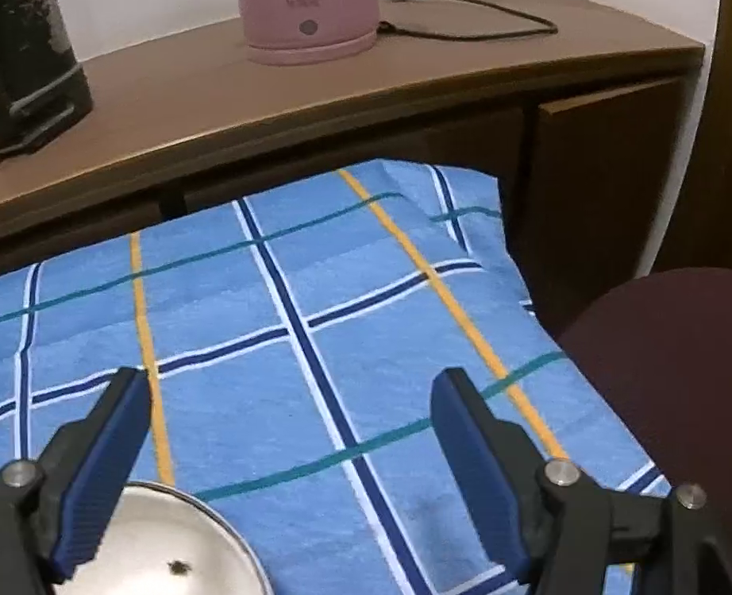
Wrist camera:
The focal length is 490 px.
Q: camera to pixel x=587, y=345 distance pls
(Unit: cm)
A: 39.4 centimetres
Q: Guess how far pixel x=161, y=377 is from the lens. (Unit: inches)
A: 8.9 inches
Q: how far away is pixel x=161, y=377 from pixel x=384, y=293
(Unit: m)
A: 0.125 metres
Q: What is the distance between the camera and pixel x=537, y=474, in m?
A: 0.082 metres
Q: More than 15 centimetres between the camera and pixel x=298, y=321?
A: Yes
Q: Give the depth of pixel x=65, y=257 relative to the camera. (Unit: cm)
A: 29.4 centimetres
